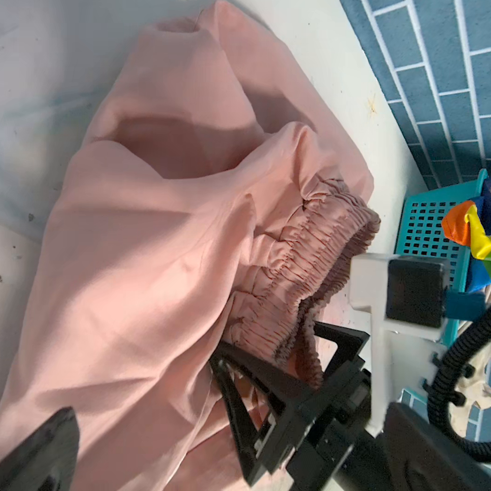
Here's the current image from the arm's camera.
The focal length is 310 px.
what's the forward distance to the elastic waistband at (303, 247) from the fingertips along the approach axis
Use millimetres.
124mm
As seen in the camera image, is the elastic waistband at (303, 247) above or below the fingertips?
above
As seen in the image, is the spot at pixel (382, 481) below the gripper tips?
yes
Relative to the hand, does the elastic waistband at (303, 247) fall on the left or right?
right
